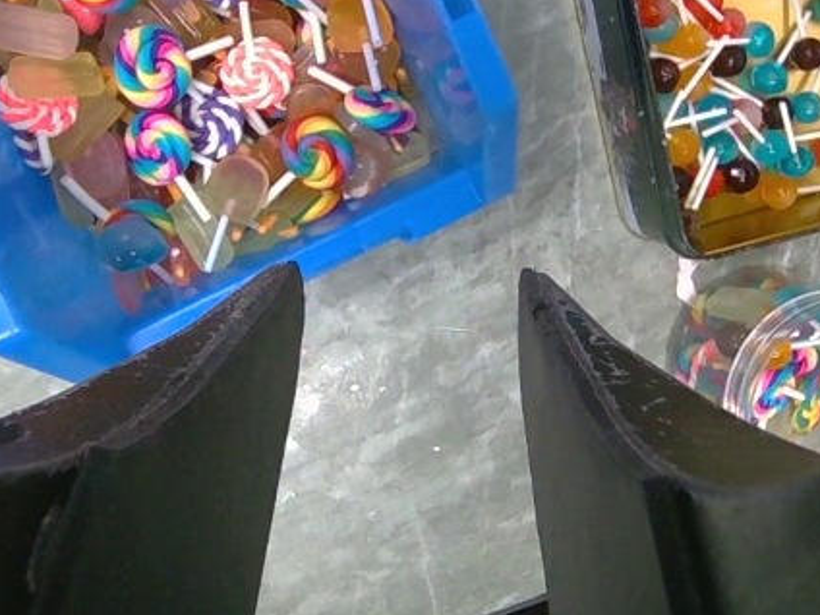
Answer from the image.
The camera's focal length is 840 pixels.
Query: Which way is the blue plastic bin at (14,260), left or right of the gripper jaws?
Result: left
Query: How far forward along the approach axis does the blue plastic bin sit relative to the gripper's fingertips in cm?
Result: around 4.4cm
